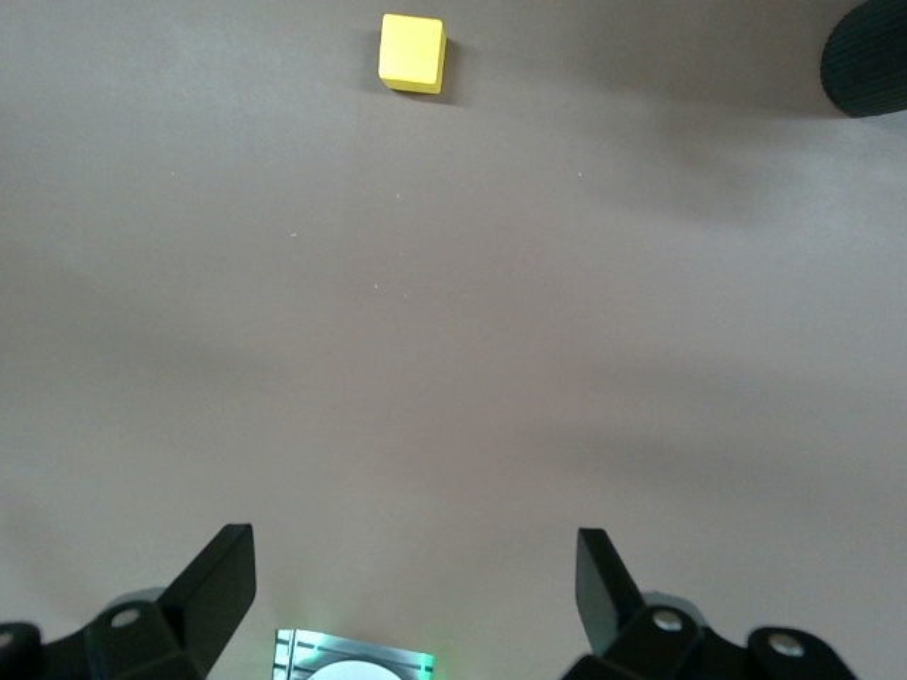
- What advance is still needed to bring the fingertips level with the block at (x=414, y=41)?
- The block at (x=414, y=41) is 32.2 centimetres ahead.
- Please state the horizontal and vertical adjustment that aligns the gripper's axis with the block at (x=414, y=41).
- Jog 2.1 centimetres to the left and 27.4 centimetres up.
